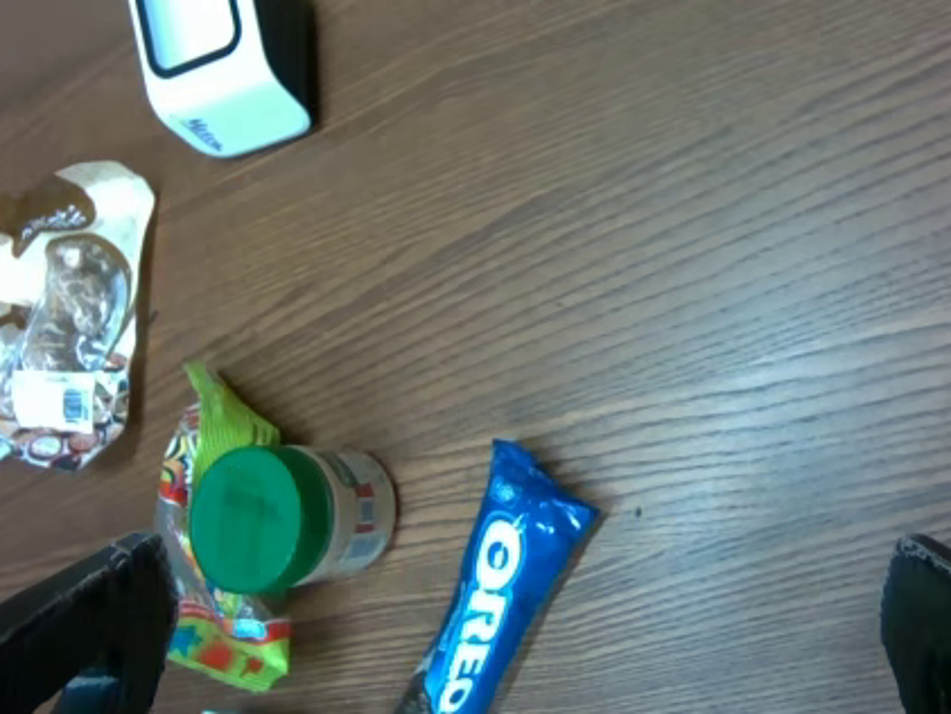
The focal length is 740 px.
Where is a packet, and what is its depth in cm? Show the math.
Pixel: (25, 398)
Edge pixels: (2, 459), (35, 188)
Apparent size = √((35 − 2)² + (459 − 188)²) = 273 px
True size ≈ 18.4 cm
Depth = focal length × true size ÷ apparent size = 740 × 18.4 ÷ 273 = 49.9 cm
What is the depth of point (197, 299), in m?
0.48
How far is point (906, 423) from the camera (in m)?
0.31
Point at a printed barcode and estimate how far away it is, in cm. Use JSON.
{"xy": [75, 407], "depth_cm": 46.7}
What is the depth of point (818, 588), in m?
0.31
